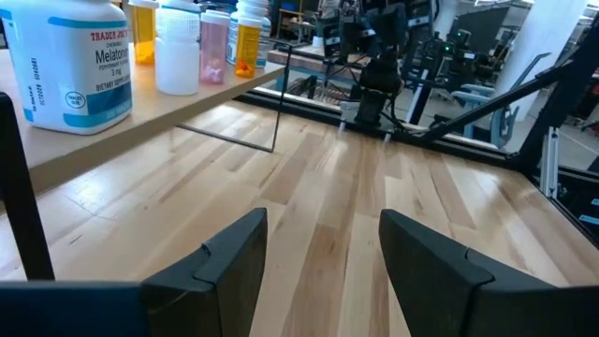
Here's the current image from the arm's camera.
<question>side-to-side offset of the pink bottle seen at (x=215, y=21) from fingertips
I need it in millimeters.</question>
<answer>89 mm to the left.</answer>
<question>Checking alignment with the white bottle seen at (x=178, y=22): does the arm go left or right?</question>
<answer>Left.</answer>
<question>In the approach direction, what's the distance between the fingertips and the white bottle seen at (x=178, y=22), in millimeters?</question>
<answer>~152 mm.</answer>
<question>Find the gripper-frame vertical offset from the pointing axis to the pink bottle seen at (x=215, y=21). I need it in millimeters.</question>
<answer>89 mm up.</answer>
